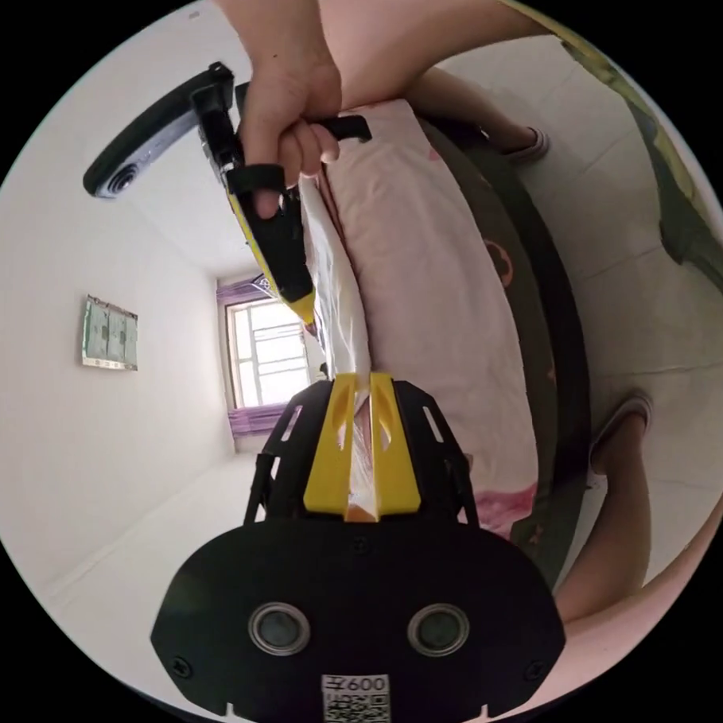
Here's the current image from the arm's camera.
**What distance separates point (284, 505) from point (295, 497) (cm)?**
0.4 cm.

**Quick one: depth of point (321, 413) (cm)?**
9.4 cm.

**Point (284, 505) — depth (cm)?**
5.8 cm.

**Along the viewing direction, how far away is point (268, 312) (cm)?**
485.7 cm.

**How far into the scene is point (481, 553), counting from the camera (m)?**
0.039 m.

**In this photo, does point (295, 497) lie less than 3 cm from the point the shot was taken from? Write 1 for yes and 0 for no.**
0

